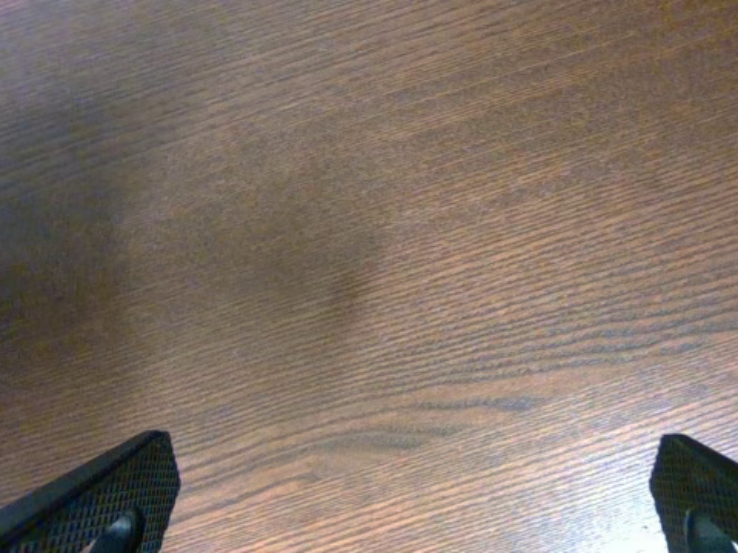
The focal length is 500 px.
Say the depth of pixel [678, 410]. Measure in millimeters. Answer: 198 millimeters
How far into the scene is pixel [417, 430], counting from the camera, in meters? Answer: 0.210 meters
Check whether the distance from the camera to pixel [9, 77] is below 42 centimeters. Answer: yes
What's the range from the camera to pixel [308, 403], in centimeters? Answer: 21.7 centimeters
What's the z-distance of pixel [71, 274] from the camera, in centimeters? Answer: 24.2 centimeters
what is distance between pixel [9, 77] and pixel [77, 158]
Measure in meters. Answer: 0.062 meters
